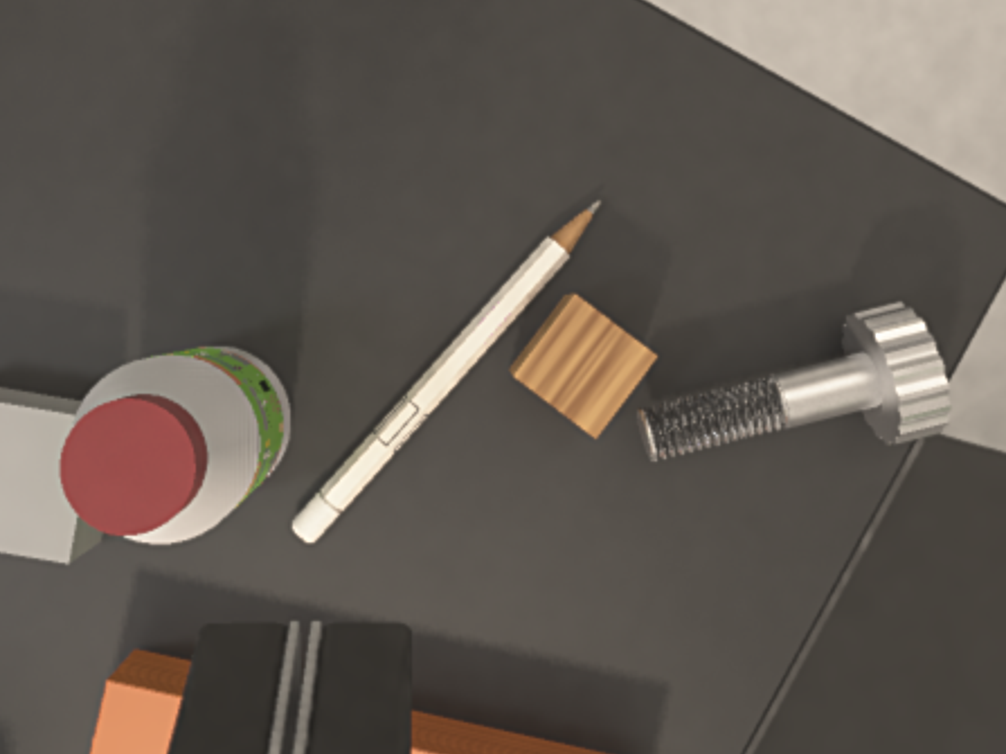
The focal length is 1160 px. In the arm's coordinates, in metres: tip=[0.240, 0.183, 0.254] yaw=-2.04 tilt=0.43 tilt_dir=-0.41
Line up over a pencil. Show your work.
Pencil: at (439, 379)
Spot straight below the gripper: (411, 423)
Offset right in the picture: about 0.008 m
Offset up in the picture: about 0.012 m
Picture right, in the arm's axes = (cos(yaw), sin(yaw)) = (cos(-2.04), sin(-2.04)) = (-0.452, -0.892)
Picture up, in the arm's axes = (-sin(yaw), cos(yaw)) = (0.892, -0.452)
Move = offset right * picture right + offset up * picture up = 0.008 * (-0.452, -0.892) + 0.012 * (0.892, -0.452) = (0.007, -0.013) m
Target = tip + move = (0.240, 0.183) + (0.007, -0.013) = (0.247, 0.170) m
Distance to move = sqrt(0.007^2 + (-0.013)^2) = 0.015 m
Lined up already (within 0.02 m)? 0.015 < 0.02, so yes
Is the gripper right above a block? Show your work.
Block: at (581, 363)
Spot straight below the gripper: (411, 423)
Offset right in the picture: about 0.048 m
Offset up in the picture: about 0.019 m
Picture right, in the arm's axes = (cos(yaw), sin(yaw)) = (cos(-2.04), sin(-2.04)) = (-0.452, -0.892)
Picture up, in the arm's axes = (-sin(yaw), cos(yaw)) = (0.892, -0.452)
Move = offset right * picture right + offset up * picture up = 0.048 * (-0.452, -0.892) + 0.019 * (0.892, -0.452) = (-0.005, -0.051) m
Target = tip + move = (0.240, 0.183) + (-0.005, -0.051) = (0.235, 0.132) m
Distance to move = sqrt((-0.005)^2 + (-0.051)^2) = 0.051 m
Lined up (within 0.02 m)? 0.051 >= 0.02, so no
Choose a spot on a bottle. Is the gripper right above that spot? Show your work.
Bottle: at (174, 444)
Spot straight below the gripper: (411, 423)
Offset right in the picture: about -0.049 m
Offset up in the picture: about 0.004 m
Picture right, in the arm's axes = (cos(yaw), sin(yaw)) = (cos(-2.04), sin(-2.04)) = (-0.452, -0.892)
Picture up, in the arm's axes = (-sin(yaw), cos(yaw)) = (0.892, -0.452)
Move = offset right * picture right + offset up * picture up = -0.049 * (-0.452, -0.892) + 0.004 * (0.892, -0.452) = (0.026, 0.042) m
Target = tip + move = (0.240, 0.183) + (0.026, 0.042) = (0.266, 0.225) m
Distance to move = sqrt(0.026^2 + 0.042^2) = 0.049 m
Lined up (within 0.02 m)? 0.049 >= 0.02, so no
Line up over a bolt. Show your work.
Bolt: at (867, 379)
Spot straight below the gripper: (411, 423)
Offset right in the picture: about 0.128 m
Offset up in the picture: about 0.015 m
Picture right, in the arm's axes = (cos(yaw), sin(yaw)) = (cos(-2.04), sin(-2.04)) = (-0.452, -0.892)
Picture up, in the arm's axes = (-sin(yaw), cos(yaw)) = (0.892, -0.452)
Move = offset right * picture right + offset up * picture up = 0.128 * (-0.452, -0.892) + 0.015 * (0.892, -0.452) = (-0.044, -0.121) m
Target = tip + move = (0.240, 0.183) + (-0.044, -0.121) = (0.196, 0.062) m
Distance to move = sqrt((-0.044)^2 + (-0.121)^2) = 0.129 m
Lined up already (within 0.02 m)? 0.129 >= 0.02, so no
